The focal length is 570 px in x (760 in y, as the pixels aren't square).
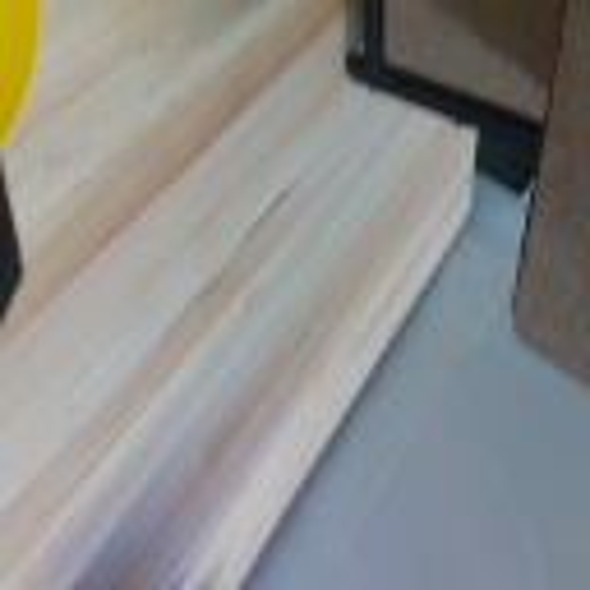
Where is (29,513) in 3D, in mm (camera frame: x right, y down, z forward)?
(-172, 107, 371)

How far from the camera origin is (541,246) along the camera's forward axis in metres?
0.260

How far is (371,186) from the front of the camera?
0.625 meters

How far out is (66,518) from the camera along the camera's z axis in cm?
39.7

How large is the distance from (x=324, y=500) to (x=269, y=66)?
40.3 centimetres

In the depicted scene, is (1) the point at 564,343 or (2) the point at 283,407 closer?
(1) the point at 564,343

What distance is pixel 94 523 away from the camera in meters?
0.419

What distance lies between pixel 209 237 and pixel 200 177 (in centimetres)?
3.9

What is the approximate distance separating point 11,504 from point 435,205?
0.594m

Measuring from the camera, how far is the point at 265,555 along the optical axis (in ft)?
2.137

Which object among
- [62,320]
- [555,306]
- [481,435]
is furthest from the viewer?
[481,435]

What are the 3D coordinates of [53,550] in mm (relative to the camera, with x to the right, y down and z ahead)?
(-167, 132, 394)

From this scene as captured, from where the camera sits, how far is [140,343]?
0.411m

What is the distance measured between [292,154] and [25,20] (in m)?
0.269

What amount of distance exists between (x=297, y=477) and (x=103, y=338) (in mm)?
338

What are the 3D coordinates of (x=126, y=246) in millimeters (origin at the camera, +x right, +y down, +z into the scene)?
(-112, -23, 379)

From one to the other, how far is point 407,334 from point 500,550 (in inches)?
9.64

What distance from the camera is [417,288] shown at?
80.6 cm

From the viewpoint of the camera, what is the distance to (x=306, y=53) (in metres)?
0.478

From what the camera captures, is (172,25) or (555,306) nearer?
(555,306)

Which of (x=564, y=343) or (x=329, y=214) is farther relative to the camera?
(x=329, y=214)

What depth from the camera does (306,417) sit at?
0.643 m

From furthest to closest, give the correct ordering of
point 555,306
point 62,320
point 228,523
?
point 228,523 → point 62,320 → point 555,306
